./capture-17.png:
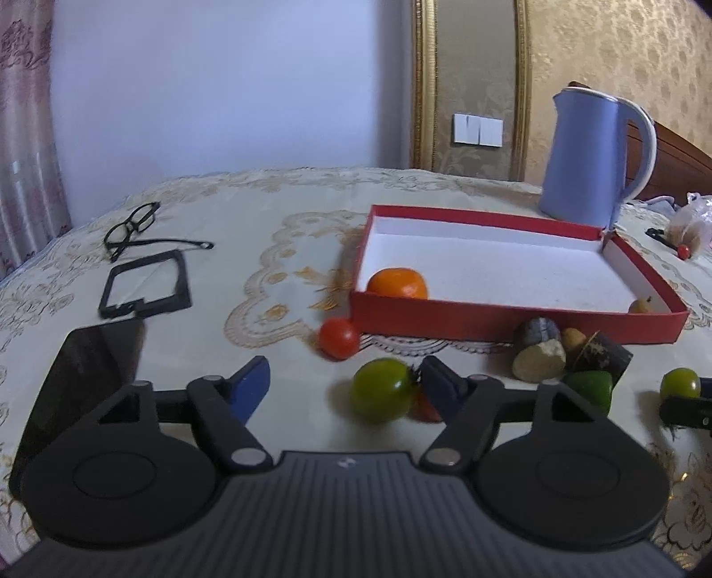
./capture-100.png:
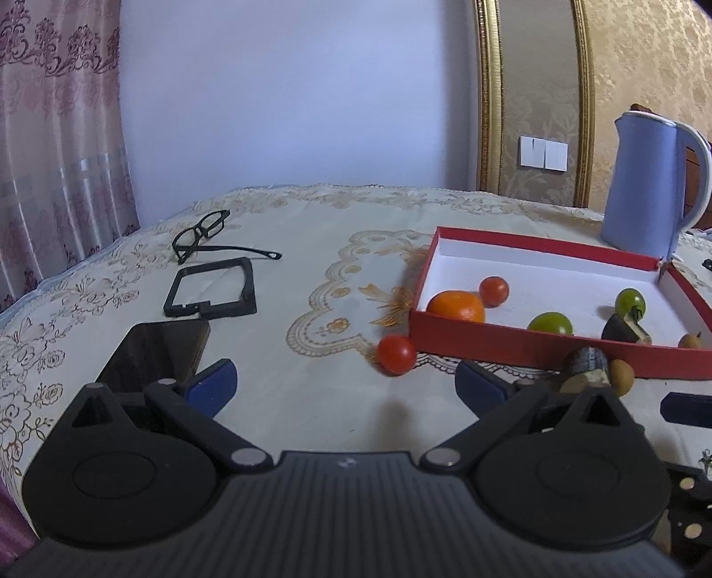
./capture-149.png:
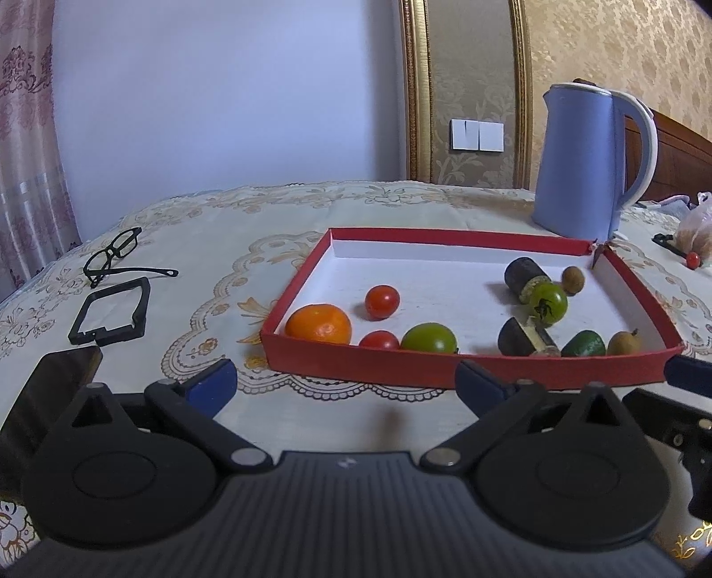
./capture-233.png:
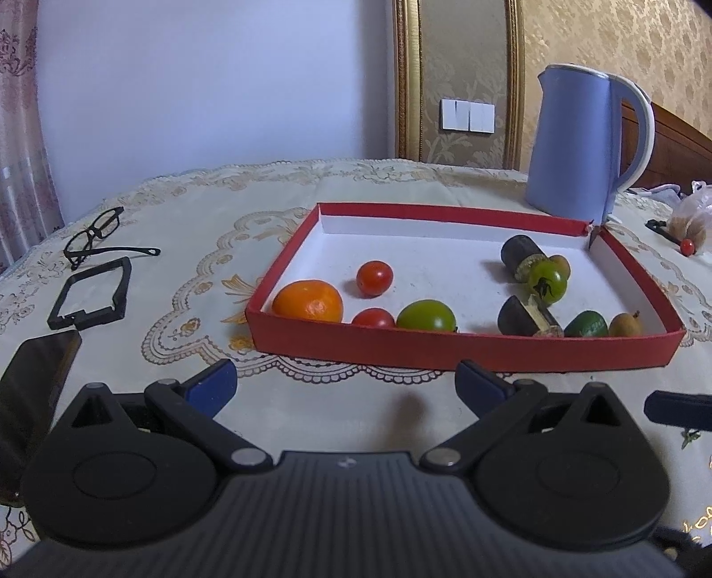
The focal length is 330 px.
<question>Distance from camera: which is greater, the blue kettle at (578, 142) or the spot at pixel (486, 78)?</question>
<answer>spot at pixel (486, 78)</answer>
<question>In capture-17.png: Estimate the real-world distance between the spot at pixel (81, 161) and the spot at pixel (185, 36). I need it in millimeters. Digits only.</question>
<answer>564</answer>
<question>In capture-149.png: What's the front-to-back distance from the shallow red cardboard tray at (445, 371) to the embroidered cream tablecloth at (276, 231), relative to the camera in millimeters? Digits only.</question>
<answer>279</answer>
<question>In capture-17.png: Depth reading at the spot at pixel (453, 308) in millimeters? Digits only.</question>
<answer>208</answer>
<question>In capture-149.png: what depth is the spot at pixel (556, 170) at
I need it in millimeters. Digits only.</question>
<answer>401</answer>
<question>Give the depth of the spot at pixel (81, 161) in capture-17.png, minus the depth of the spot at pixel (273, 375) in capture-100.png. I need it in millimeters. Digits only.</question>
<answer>617</answer>
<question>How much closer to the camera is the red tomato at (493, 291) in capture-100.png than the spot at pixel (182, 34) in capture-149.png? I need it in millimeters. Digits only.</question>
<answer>458</answer>
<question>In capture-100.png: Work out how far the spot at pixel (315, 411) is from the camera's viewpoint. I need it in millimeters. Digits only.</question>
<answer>187</answer>
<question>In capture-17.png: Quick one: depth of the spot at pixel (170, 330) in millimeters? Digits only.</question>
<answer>232</answer>
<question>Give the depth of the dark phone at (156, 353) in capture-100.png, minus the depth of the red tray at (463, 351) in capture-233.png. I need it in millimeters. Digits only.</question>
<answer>49</answer>
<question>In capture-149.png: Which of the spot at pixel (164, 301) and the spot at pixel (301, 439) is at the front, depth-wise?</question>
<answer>spot at pixel (301, 439)</answer>
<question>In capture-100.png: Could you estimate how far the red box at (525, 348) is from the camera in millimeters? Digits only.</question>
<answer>200</answer>
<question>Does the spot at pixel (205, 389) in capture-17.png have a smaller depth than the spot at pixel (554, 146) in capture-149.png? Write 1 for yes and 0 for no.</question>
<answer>1</answer>
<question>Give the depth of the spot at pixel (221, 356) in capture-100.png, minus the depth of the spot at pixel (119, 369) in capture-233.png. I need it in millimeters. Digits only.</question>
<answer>47</answer>
